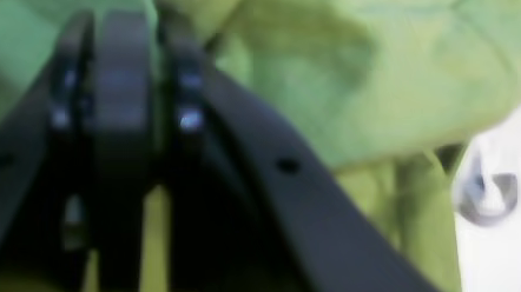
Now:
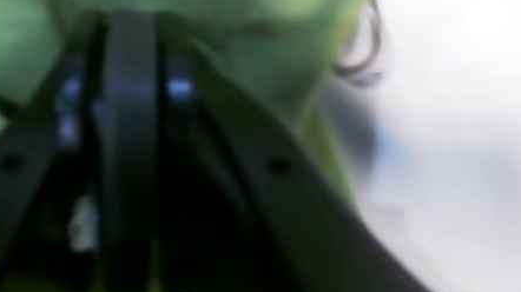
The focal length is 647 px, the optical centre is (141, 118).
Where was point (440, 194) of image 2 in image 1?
out of view
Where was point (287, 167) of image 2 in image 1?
on the gripper
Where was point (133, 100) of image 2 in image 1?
moved
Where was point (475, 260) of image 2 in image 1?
out of view
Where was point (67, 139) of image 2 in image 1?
on the gripper
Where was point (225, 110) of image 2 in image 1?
on the gripper
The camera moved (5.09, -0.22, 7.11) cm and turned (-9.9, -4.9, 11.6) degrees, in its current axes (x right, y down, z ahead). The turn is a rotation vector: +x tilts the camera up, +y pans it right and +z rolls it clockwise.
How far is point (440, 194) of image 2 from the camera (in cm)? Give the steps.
Same point in image 1: out of view, so can't triangulate
Depth ≈ 12.9 cm
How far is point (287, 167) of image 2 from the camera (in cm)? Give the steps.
Same point in image 1: it moves with the camera, so can't triangulate
Depth ≈ 8.3 cm
